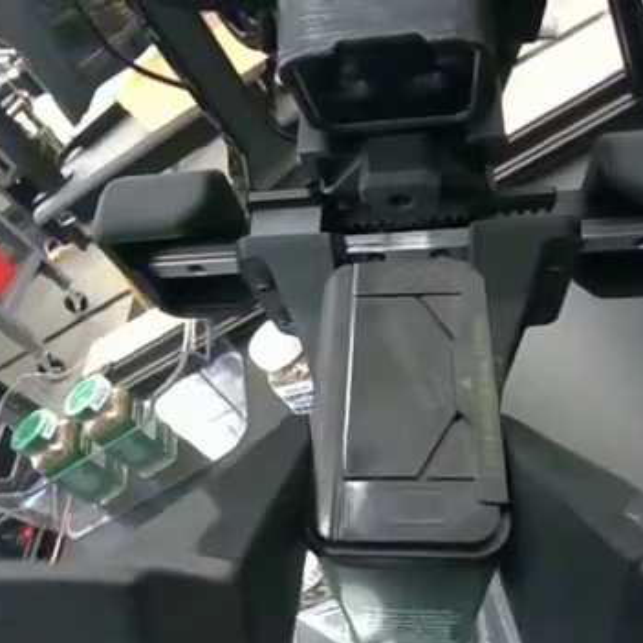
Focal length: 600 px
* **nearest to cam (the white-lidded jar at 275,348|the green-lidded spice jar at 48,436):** The white-lidded jar
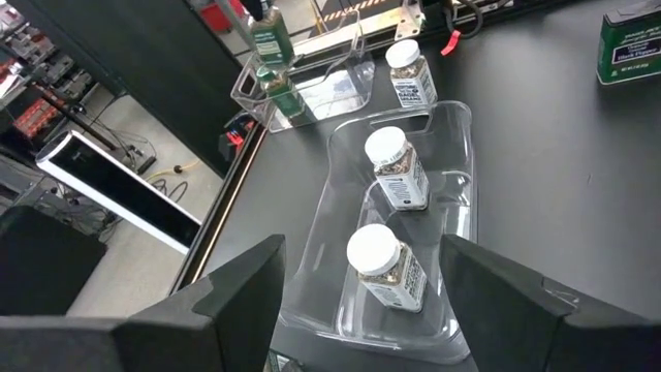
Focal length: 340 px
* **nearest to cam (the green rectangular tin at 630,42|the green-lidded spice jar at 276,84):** The green rectangular tin
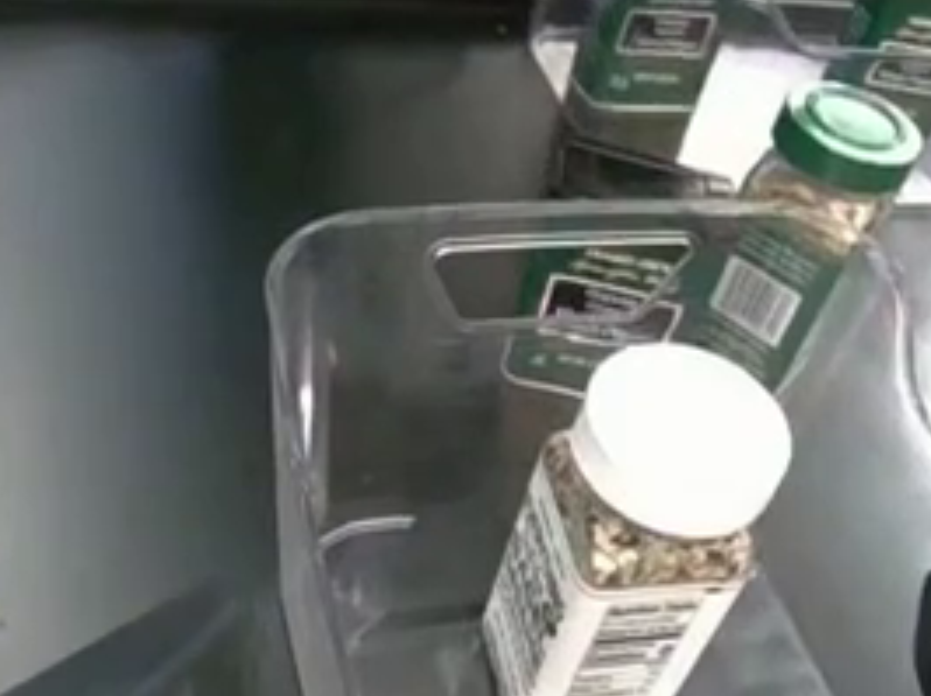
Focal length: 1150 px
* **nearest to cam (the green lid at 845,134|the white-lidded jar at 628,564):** The white-lidded jar
